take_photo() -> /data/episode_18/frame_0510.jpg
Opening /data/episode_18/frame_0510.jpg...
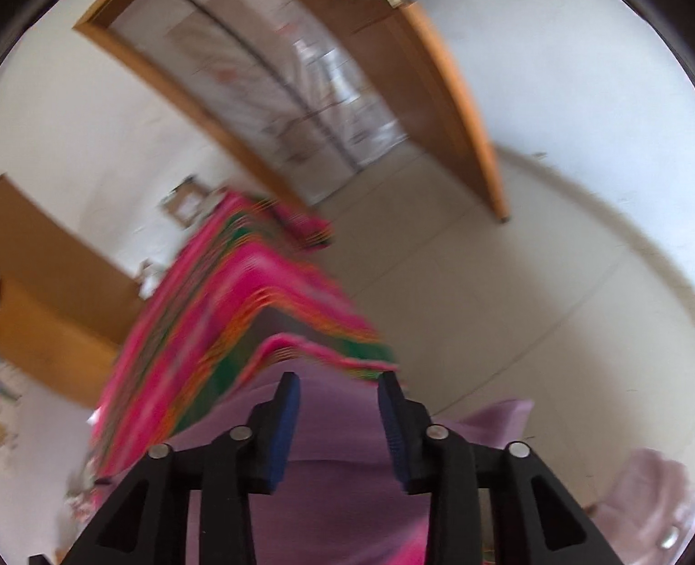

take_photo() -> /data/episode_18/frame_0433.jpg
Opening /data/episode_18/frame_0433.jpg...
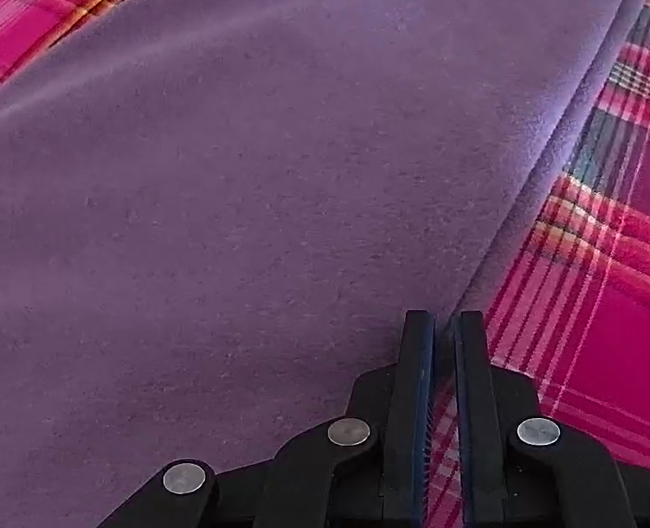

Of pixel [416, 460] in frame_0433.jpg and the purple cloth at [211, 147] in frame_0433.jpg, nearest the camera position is pixel [416, 460] in frame_0433.jpg.
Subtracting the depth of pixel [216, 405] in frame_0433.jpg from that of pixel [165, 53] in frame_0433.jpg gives 41mm.
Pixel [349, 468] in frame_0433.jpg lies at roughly 76mm from the camera.
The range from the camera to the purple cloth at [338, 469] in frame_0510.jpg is 110mm.
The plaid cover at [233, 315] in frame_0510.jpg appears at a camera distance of 232mm.
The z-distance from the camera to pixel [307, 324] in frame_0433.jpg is 131mm.
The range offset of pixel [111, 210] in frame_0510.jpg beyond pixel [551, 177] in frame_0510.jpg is 256mm.
